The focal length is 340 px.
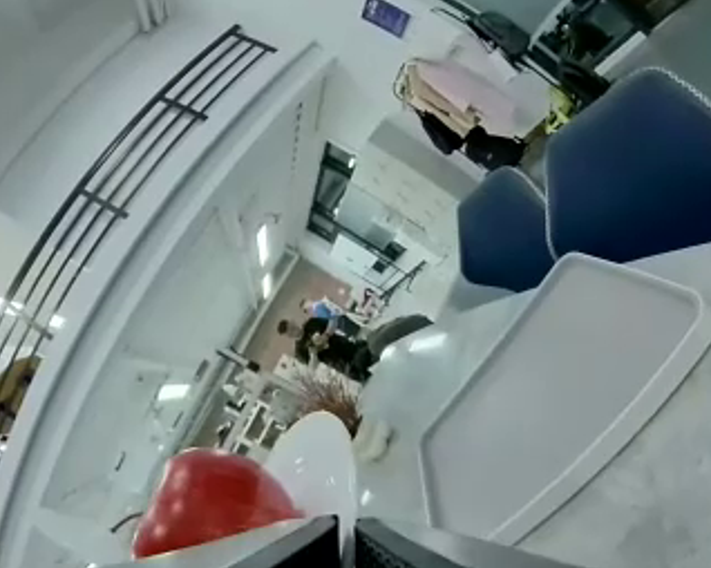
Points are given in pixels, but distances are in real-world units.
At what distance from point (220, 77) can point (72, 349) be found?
9.762 feet

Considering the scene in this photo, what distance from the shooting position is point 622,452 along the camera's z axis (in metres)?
0.211

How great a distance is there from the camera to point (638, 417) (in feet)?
0.697

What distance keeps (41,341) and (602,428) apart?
3.167 metres

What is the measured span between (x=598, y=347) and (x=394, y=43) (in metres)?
3.360

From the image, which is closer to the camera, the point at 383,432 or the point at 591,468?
the point at 591,468

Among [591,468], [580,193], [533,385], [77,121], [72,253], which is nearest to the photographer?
[591,468]

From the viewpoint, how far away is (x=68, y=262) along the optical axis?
2.236 meters

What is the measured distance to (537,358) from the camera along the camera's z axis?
35.3 centimetres

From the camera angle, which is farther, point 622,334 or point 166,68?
point 166,68

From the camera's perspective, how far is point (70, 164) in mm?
2752

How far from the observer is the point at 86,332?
88.15 inches

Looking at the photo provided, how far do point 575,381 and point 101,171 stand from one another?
3.827 meters

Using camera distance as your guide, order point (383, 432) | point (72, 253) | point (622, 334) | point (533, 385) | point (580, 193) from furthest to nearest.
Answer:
1. point (72, 253)
2. point (383, 432)
3. point (580, 193)
4. point (533, 385)
5. point (622, 334)

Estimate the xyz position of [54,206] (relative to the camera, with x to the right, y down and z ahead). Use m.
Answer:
(-2.771, -0.858, 2.583)

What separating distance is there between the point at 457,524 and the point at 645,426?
227mm

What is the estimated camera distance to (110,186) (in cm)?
277.0

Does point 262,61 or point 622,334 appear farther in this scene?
point 262,61

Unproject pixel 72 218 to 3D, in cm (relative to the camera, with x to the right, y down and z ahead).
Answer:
(-254.0, -71.6, 258.9)

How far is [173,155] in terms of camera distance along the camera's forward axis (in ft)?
9.406

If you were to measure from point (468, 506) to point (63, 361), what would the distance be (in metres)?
2.949

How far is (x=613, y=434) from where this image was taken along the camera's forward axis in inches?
8.73

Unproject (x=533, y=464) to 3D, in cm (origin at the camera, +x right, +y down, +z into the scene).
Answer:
(17.7, 16.8, 27.7)
